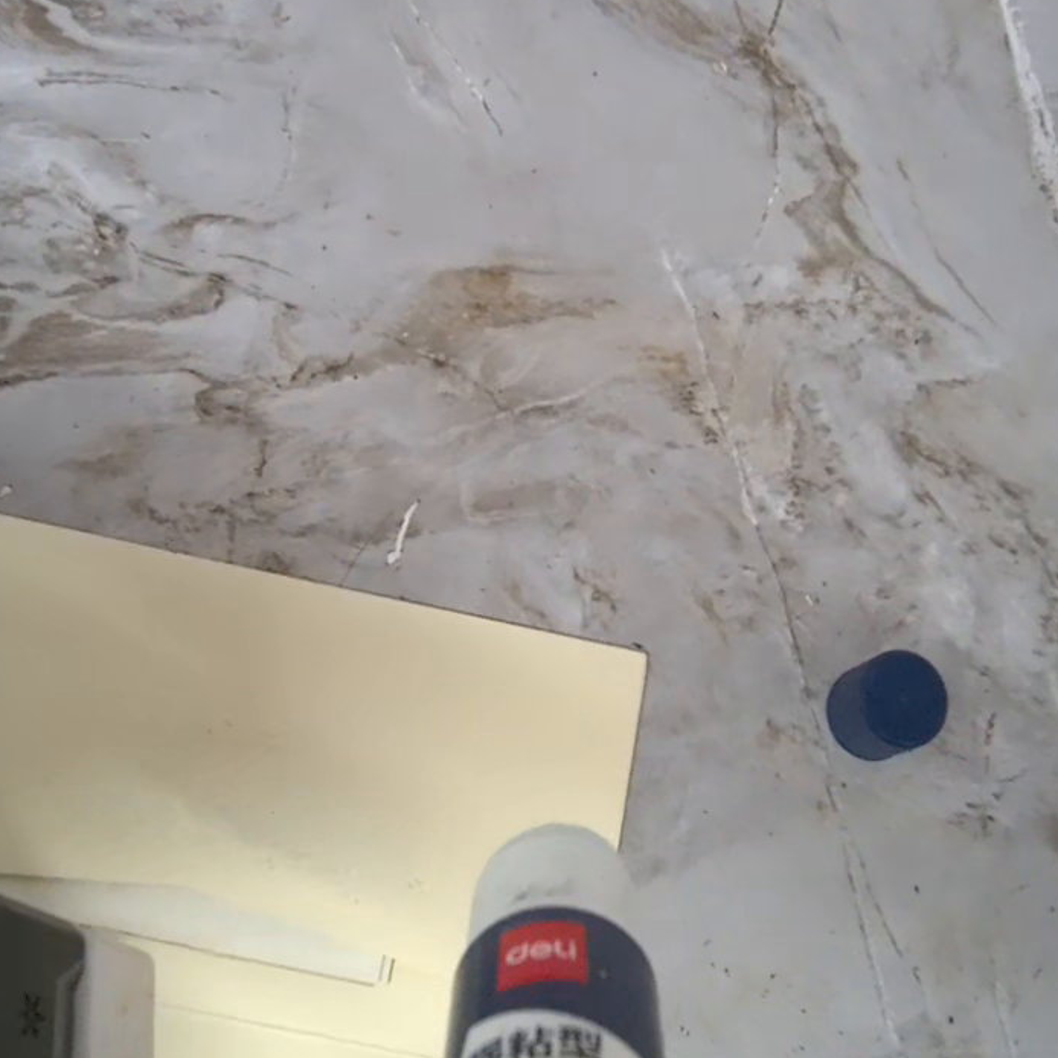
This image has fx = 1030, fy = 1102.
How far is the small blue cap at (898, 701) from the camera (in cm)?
27.0
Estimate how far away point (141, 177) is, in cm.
31.2
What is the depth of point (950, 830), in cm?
28.9
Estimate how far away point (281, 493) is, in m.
0.294
